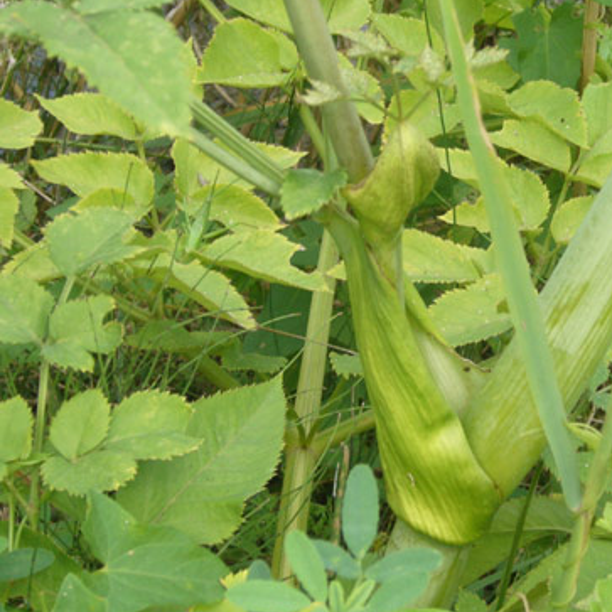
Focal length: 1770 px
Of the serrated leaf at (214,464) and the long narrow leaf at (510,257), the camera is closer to the long narrow leaf.
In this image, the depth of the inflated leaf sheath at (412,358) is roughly five hundred sixty-eight millimetres.
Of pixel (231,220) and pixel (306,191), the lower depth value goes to pixel (306,191).
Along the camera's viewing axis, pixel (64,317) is six hundred thirty-seven millimetres out.
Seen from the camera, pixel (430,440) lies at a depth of five hundred seventy-four millimetres.
